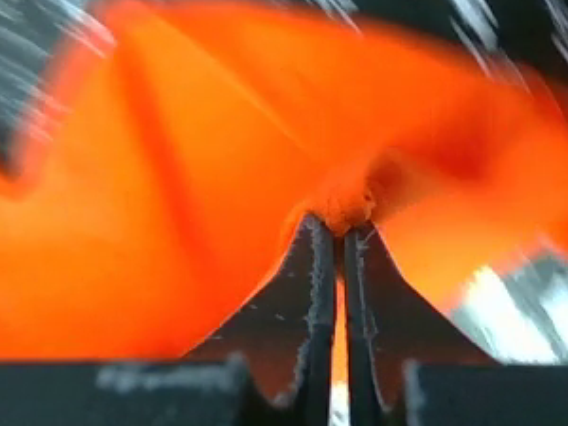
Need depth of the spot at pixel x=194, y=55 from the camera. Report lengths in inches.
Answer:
15.4 inches
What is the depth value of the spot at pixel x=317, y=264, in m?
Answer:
0.118 meters
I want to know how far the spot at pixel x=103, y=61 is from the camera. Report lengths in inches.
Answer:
16.7 inches
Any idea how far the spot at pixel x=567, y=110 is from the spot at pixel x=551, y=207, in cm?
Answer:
4.5 centimeters
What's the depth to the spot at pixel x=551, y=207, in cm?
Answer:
30.5 centimeters
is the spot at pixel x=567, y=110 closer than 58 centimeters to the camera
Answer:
yes
